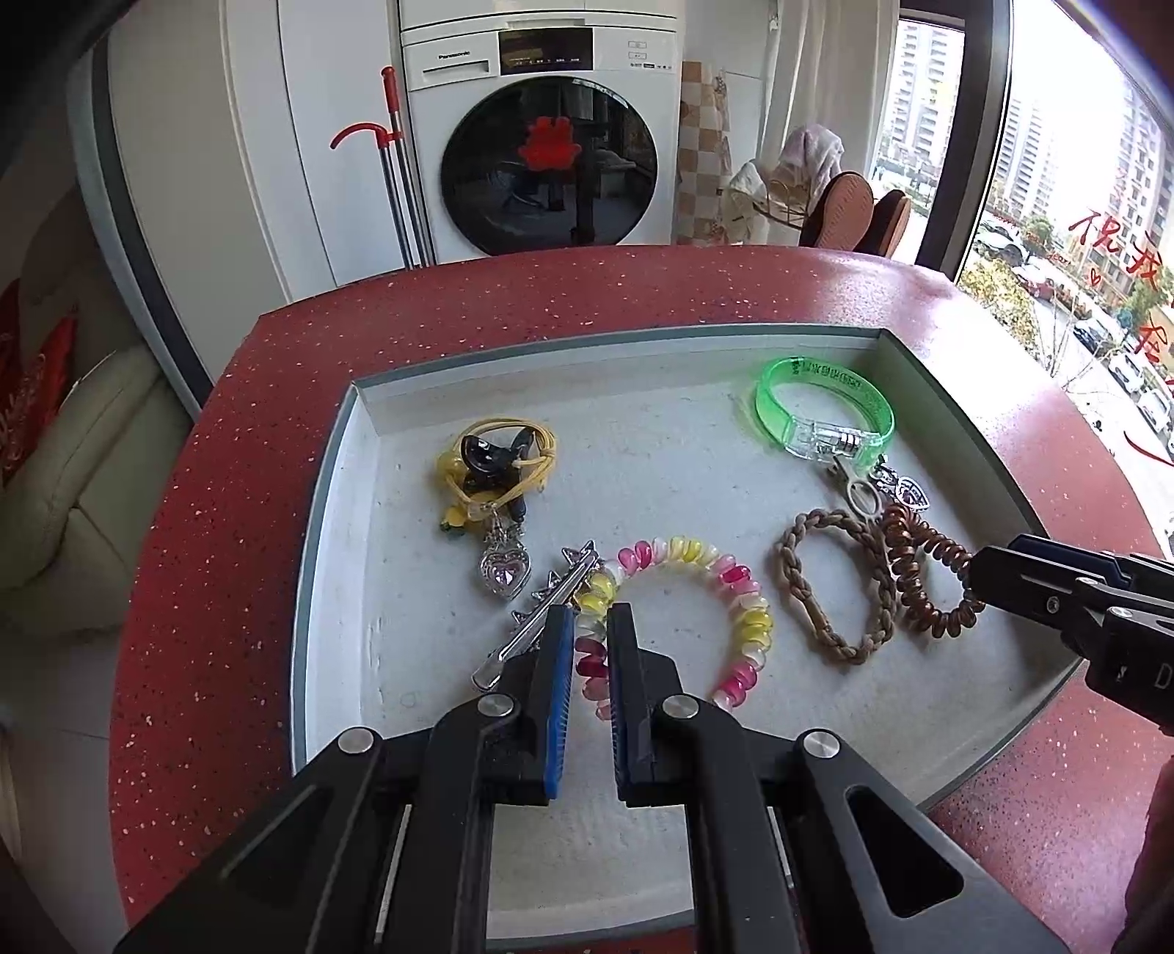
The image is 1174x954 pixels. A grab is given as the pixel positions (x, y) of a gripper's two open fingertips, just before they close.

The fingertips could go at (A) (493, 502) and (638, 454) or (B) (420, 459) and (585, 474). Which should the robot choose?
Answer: B

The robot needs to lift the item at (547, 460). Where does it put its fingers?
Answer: [[420, 449], [576, 519]]

